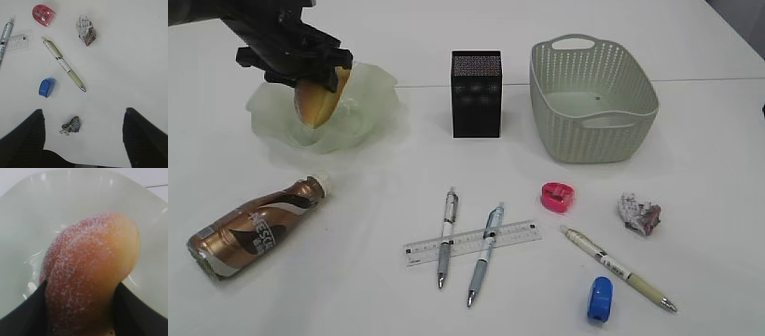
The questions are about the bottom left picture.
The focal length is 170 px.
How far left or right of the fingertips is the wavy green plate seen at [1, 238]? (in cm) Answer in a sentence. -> The lateral offset of the wavy green plate seen at [1, 238] from the gripper fingertips is 7.8 centimetres to the left.
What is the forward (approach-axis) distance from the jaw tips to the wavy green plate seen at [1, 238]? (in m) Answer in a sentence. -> In the pointing direction, the distance still to close between the jaws and the wavy green plate seen at [1, 238] is 0.058 metres.
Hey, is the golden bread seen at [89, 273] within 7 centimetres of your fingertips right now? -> Yes
